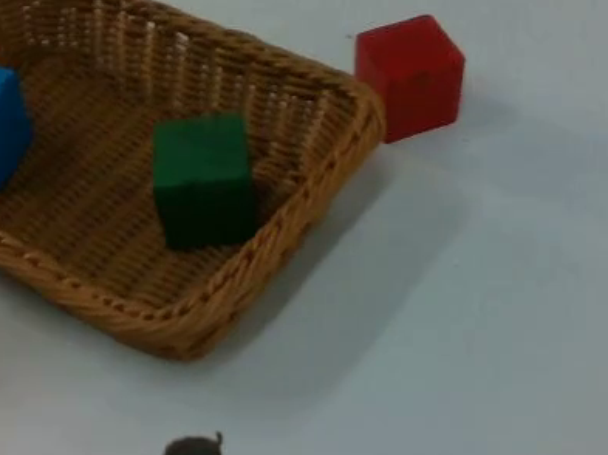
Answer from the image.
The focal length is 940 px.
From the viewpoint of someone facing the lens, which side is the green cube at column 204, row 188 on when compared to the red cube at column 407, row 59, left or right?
Right
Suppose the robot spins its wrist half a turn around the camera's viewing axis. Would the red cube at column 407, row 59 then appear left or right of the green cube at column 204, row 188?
Left
